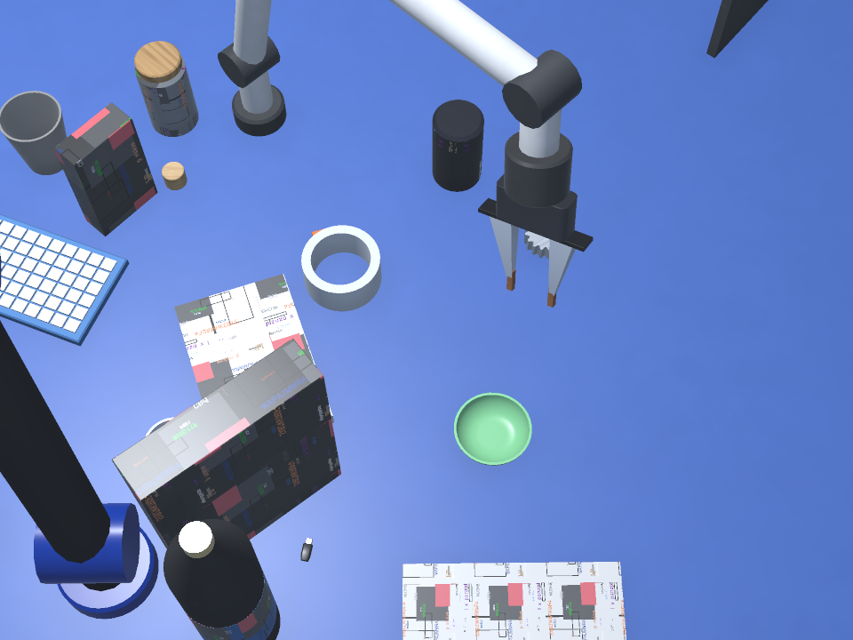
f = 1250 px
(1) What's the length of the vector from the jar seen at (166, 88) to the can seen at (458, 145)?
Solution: roughly 0.39 m
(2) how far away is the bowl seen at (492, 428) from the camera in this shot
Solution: roughly 1.52 m
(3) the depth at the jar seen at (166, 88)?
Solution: roughly 1.63 m
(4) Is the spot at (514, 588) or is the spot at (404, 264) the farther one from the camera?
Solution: the spot at (404, 264)
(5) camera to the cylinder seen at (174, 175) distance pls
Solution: roughly 1.67 m
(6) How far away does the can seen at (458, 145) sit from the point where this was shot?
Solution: roughly 1.59 m
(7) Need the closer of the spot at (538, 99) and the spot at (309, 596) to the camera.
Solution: the spot at (538, 99)
